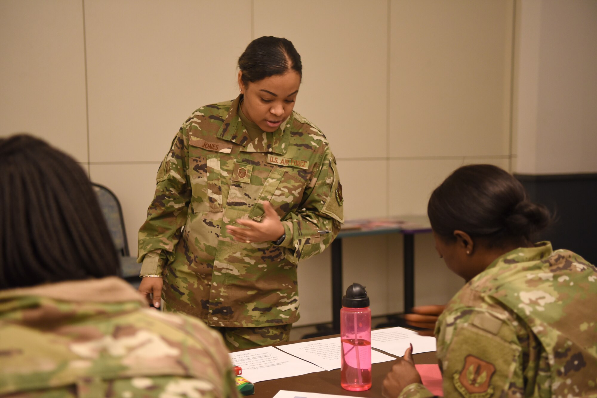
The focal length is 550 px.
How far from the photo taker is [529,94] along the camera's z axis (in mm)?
4574

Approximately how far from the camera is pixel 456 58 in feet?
14.8

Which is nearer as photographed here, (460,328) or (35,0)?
(460,328)

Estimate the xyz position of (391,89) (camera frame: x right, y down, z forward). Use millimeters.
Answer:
(736, -864, 4352)

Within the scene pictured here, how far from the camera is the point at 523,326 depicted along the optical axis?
1.06m

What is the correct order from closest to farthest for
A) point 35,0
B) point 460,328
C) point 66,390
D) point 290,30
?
point 66,390 → point 460,328 → point 35,0 → point 290,30

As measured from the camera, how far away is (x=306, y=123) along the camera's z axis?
197 cm

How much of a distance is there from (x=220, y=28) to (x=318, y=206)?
2.33 metres

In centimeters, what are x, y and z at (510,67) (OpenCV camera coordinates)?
(181, -112, 469)

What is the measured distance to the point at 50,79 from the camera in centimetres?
346

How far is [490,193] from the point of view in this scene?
1165 mm

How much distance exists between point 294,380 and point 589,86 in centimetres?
427

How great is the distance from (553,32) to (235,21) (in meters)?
2.56

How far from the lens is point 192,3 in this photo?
3.73 metres

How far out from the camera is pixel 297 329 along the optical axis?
13.5 feet

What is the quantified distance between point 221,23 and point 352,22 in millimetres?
1007

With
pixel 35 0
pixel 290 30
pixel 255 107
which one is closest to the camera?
pixel 255 107

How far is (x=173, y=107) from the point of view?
3.75 meters

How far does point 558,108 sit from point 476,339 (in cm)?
408

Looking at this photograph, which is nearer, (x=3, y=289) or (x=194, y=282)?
(x=3, y=289)

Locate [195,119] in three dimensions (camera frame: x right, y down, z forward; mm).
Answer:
(-358, -278, 1914)

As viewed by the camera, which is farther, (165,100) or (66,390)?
(165,100)

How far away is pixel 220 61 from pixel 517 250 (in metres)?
3.06
